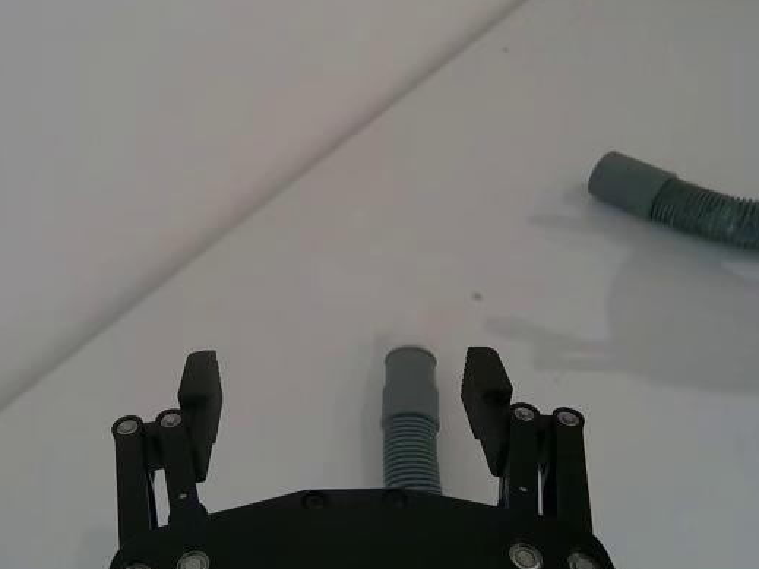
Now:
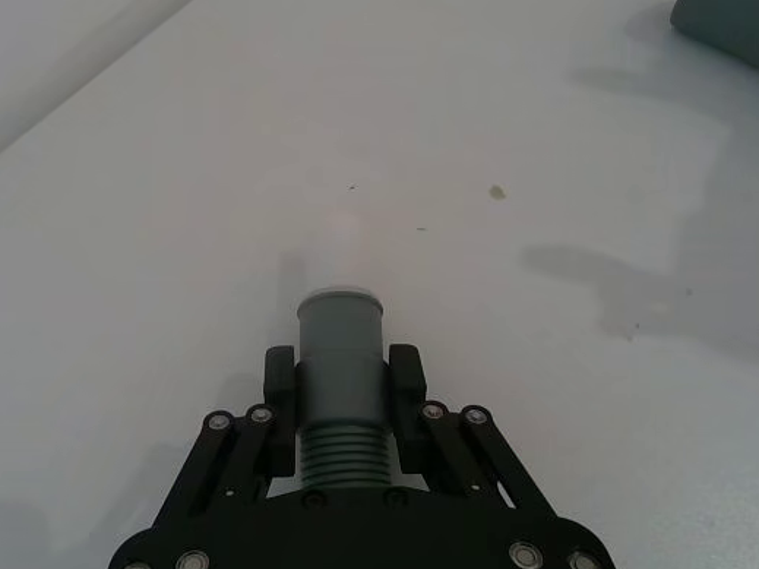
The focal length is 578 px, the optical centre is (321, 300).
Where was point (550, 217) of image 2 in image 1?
[505, 307]
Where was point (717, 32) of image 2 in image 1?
[616, 197]
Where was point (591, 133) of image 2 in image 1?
[536, 259]
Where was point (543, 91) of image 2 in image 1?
[506, 235]
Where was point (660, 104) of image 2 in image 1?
[584, 241]
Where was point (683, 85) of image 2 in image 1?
[601, 229]
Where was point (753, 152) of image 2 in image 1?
[644, 268]
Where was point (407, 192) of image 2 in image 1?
[417, 295]
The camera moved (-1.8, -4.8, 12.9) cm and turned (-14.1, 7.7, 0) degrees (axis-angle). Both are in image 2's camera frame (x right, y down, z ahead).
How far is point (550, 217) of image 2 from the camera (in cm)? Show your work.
Match in image 1: (505, 307)
Lens distortion: small
With the camera's turn undone = (505, 307) rotated by (14.1, -7.7, 0) degrees = (426, 164)
Shift in x = 426 - 550 = -124 px
Pixels from centre = 426 - 321 = 105 px
Depth = (focal length * move right - pixels from centre * move ahead) / shift = (578 * (-1.8) - 105 * 12.9) / (-124) = (-1040.4 - 1354.5) / (-124) = -2394.9 / (-124) = 19.3 cm
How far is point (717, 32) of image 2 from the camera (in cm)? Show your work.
Match in image 1: (616, 197)
Lens distortion: small
With the camera's turn undone = (616, 197) rotated by (14.1, -7.7, 0) degrees = (542, 51)
Shift in x = 542 - 717 = -175 px
Pixels from centre = 542 - 321 = 221 px
Depth = (focal length * move right - pixels from centre * move ahead) / shift = (578 * (-1.8) - 221 * 12.9) / (-175) = (-1040.4 - 2850.9) / (-175) = -3891.3 / (-175) = 22.2 cm
